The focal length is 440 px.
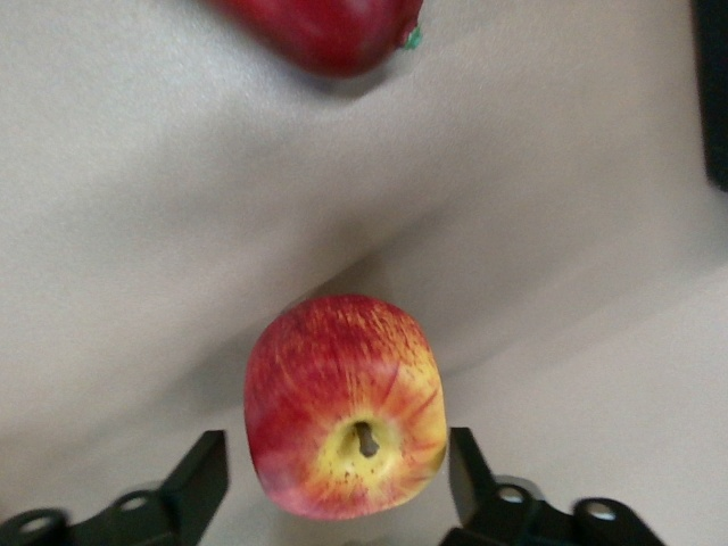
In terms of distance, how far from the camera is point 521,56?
161 mm

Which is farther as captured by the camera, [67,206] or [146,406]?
[146,406]

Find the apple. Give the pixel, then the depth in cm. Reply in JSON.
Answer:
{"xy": [344, 405], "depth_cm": 12.6}

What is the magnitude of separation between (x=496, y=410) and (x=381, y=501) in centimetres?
9.7

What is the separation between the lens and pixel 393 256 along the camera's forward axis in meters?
0.179

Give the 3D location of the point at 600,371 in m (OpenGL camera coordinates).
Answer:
(0.117, -0.047, -0.221)

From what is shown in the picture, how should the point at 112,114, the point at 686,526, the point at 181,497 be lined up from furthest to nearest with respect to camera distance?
1. the point at 686,526
2. the point at 112,114
3. the point at 181,497

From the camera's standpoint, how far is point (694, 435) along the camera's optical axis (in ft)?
0.821

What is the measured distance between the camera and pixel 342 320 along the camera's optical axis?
143mm

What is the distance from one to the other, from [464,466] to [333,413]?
41 mm

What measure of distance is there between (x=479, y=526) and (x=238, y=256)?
0.396 feet

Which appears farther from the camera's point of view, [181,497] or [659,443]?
[659,443]

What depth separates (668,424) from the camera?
244 millimetres

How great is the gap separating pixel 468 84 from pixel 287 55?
74 millimetres

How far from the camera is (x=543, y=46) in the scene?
0.530 feet

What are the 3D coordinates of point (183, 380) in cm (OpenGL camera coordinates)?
(-7.6, -4.2, -18.1)

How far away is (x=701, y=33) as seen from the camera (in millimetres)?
170

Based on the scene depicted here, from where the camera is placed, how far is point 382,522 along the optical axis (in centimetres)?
23.0
